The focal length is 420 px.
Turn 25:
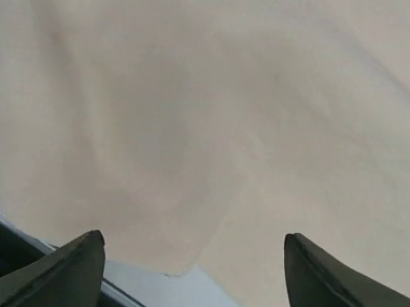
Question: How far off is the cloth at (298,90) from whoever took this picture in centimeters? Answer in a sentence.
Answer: It's 29.7 centimeters away.

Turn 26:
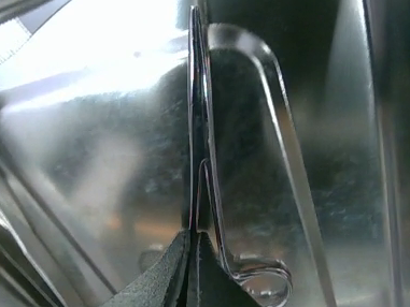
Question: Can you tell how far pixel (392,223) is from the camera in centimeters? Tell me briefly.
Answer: Around 13.9 centimeters.

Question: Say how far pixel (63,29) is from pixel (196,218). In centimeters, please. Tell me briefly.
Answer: Roughly 7.1 centimeters in a straight line.

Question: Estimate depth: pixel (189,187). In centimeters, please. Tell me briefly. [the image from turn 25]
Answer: 31.6 centimeters, roughly.

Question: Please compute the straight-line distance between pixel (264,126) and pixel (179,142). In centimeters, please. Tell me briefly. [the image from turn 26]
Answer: Roughly 2.6 centimeters in a straight line.

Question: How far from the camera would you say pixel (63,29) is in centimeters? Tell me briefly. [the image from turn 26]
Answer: 10.9 centimeters or so.

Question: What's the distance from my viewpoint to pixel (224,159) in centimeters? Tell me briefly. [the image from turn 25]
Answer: Maybe 31.1 centimeters.

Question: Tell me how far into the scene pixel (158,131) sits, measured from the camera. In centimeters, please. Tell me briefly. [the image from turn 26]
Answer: Looks like 12.5 centimeters.

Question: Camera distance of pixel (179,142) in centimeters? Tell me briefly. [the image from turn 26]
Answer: Around 12.7 centimeters.

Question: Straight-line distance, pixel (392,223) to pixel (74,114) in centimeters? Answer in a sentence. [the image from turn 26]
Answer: My estimate is 10.7 centimeters.

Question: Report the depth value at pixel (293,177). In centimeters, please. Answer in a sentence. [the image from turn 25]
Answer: I'd estimate 32.2 centimeters.

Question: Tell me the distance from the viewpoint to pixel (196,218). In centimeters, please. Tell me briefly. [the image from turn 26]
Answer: Estimated at 14.4 centimeters.

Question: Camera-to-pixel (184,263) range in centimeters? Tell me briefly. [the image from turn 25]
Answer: About 34.0 centimeters from the camera.

